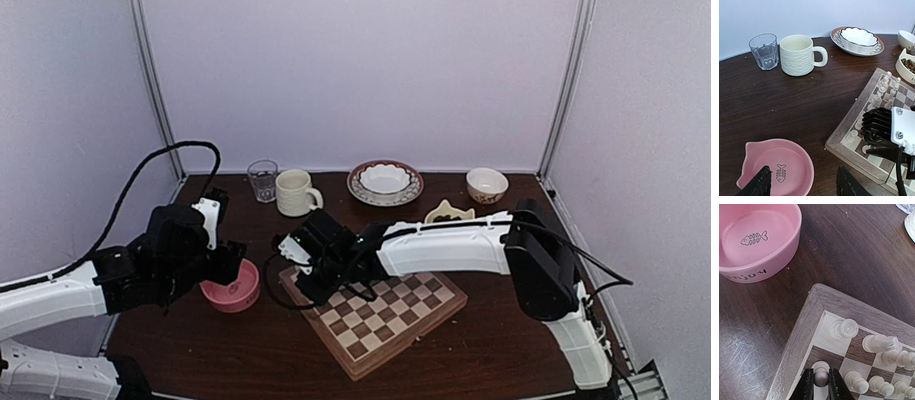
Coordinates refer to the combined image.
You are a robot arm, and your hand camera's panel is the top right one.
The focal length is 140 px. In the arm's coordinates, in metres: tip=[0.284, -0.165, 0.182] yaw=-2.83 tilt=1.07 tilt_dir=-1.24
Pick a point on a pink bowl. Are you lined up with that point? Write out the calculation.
Pink bowl: at (786, 161)
Spot straight below the gripper: (806, 182)
Error right in the image ≈ -0.037 m
Error up in the image ≈ 0.042 m
Image right, in the arm's axes = (cos(yaw), sin(yaw)) = (cos(-2.83), sin(-2.83)) = (-0.952, -0.307)
Image up, in the arm's axes = (-sin(yaw), cos(yaw)) = (0.307, -0.952)
Move = error right * image right + error up * image up = -0.037 * (-0.952, -0.307) + 0.042 * (0.307, -0.952) = (0.048, -0.029) m
Target = tip + move = (0.284, -0.165) + (0.048, -0.029) = (0.332, -0.194) m
Distance to move = sqrt(0.048^2 + (-0.029)^2) = 0.056 m
Lined up (within 0.02 m)? 0.056 >= 0.02, so no
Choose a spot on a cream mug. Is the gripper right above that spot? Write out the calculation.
Cream mug: at (797, 54)
Spot straight below the gripper: (806, 182)
Error right in the image ≈ -0.021 m
Error up in the image ≈ 0.278 m
Image right, in the arm's axes = (cos(yaw), sin(yaw)) = (cos(-2.83), sin(-2.83)) = (-0.952, -0.307)
Image up, in the arm's axes = (-sin(yaw), cos(yaw)) = (0.307, -0.952)
Move = error right * image right + error up * image up = -0.021 * (-0.952, -0.307) + 0.278 * (0.307, -0.952) = (0.105, -0.258) m
Target = tip + move = (0.284, -0.165) + (0.105, -0.258) = (0.389, -0.423) m
Distance to move = sqrt(0.105^2 + (-0.258)^2) = 0.279 m
Lined up (within 0.02 m)? 0.279 >= 0.02, so no
